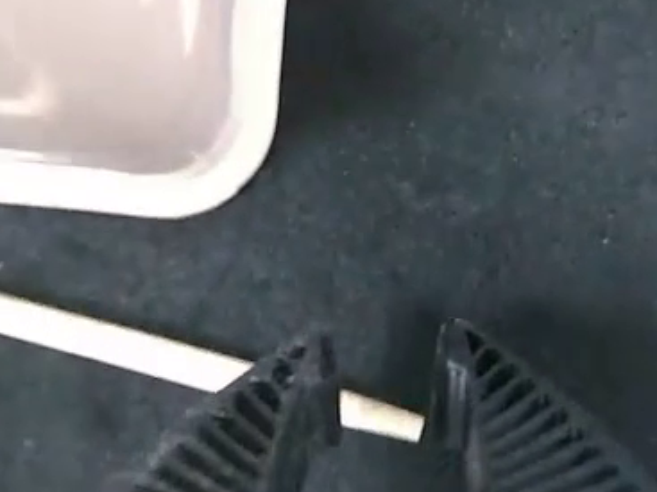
In this image, the depth of the spot at [453, 43] is roughly 0.138 m.
Of the spot at [487, 410] and the spot at [8, 376], the one farther from the camera is the spot at [8, 376].
In this photo, of the spot at [140, 485] and the spot at [598, 61], the more distant one is the spot at [598, 61].
The distance from the camera to the spot at [230, 285] comes out to 0.140 m.
The distance from the camera to the spot at [520, 448] comes out to 0.099 m.
